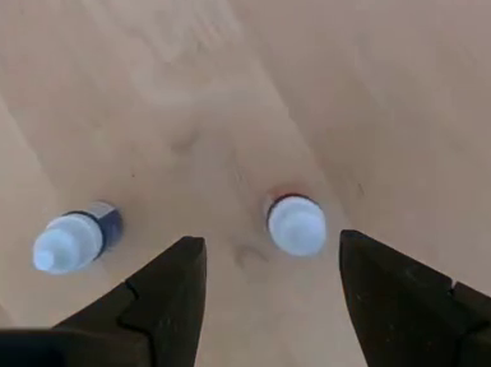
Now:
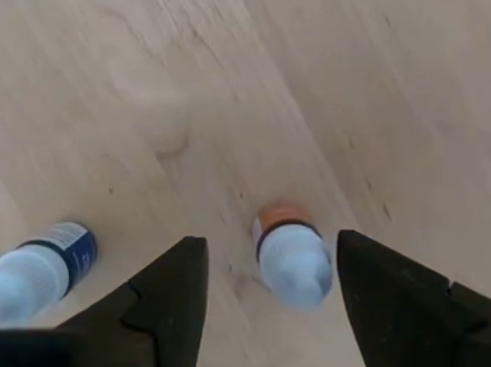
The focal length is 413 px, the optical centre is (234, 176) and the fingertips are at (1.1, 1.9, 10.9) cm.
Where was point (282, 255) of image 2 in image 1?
[287, 218]
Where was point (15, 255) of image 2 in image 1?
[65, 219]
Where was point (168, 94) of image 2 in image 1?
[180, 97]
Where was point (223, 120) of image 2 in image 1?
[225, 117]
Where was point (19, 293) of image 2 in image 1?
[70, 247]
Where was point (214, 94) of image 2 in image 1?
[216, 96]
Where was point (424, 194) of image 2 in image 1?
[394, 178]
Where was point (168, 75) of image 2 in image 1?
[180, 81]
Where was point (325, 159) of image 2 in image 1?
[311, 151]
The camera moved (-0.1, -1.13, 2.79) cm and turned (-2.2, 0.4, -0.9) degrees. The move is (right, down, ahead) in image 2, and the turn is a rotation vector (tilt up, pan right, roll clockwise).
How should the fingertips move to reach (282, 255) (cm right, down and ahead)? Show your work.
In image 1: (287, 218)
Lens distortion: small
Without the rotation = (287, 218) rotated by (2.2, -0.4, 0.9) degrees = (283, 203)
Disparity in y = 203 - 255 = -52 px
Pixels from centre = 203 - 176 = 27 px
Depth = (focal length * move down - pixels from centre * move ahead) / disparity = (413 * (-1.13) - 27 * 2.79) / (-52) = (-466.69 - 75.33) / (-52) = -542.02 / (-52) = 10.4 cm
Right of the camera = (x - centre x) * depth / focal length = (282 - 234) * 10.4 / 413 = 1.2 cm
Down from the camera = (y - centre y) * depth / focal length = (255 - 176) * 10.4 / 413 = 2.0 cm
From the fingertips = (right, down, depth) - fingertips = (1.2, 2.0, 10.4) - (1.1, 1.9, 10.9) = (0.1, 0.1, -0.5) cm
Between the fingers? yes
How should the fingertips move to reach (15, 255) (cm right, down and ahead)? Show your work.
In image 1: (65, 219)
Lens distortion: small
Without the rotation = (65, 219) rotated by (2.2, -0.4, 0.9) degrees = (62, 200)
Disparity in y = 200 - 255 = -55 px
Pixels from centre = 200 - 176 = 24 px
Depth = (focal length * move down - pixels from centre * move ahead) / disparity = (413 * (-1.13) - 24 * 2.79) / (-55) = (-466.69 - 66.96) / (-55) = -533.65 / (-55) = 9.7 cm
Right of the camera = (x - centre x) * depth / focal length = (15 - 234) * 9.7 / 413 = -5.1 cm
Down from the camera = (y - centre y) * depth / focal length = (255 - 176) * 9.7 / 413 = 1.9 cm
From the fingertips = (right, down, depth) - fingertips = (-5.1, 1.9, 9.7) - (1.1, 1.9, 10.9) = (-6.2, 0.0, -1.2) cm
Between the fingers? no
